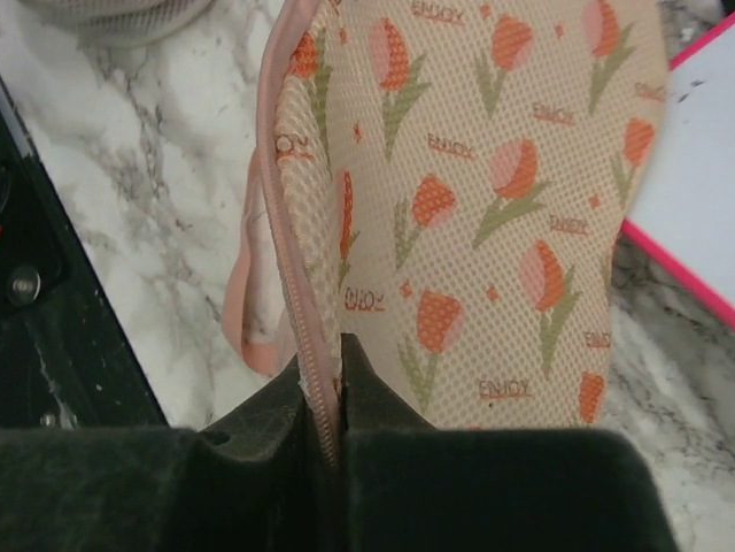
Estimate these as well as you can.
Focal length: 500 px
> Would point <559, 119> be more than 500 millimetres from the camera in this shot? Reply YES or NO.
NO
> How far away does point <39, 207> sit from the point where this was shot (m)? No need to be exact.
roughly 0.37 metres
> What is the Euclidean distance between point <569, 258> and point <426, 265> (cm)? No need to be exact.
roughly 7 centimetres
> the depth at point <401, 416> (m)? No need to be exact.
roughly 0.08 metres
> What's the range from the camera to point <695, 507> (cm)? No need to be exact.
roughly 25 centimetres
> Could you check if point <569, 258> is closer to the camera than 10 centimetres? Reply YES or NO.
NO
